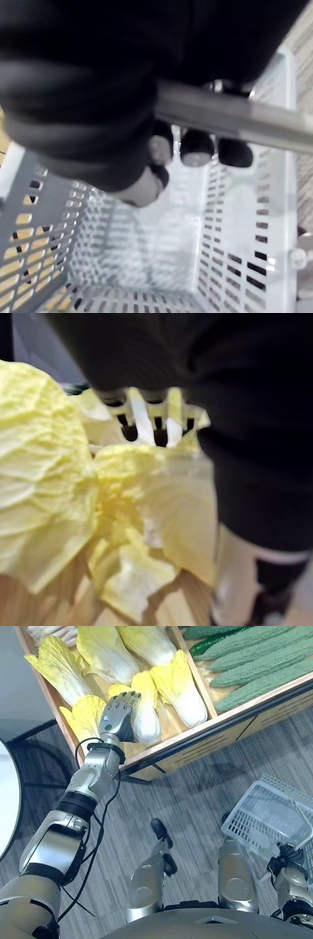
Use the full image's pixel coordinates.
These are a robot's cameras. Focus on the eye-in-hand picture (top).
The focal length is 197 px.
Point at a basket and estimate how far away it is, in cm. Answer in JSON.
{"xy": [238, 215], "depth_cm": 24.6}
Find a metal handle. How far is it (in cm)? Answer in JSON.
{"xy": [264, 124], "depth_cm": 7.3}
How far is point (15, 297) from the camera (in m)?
0.19
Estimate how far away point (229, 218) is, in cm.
26.4
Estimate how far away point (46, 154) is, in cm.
5.8
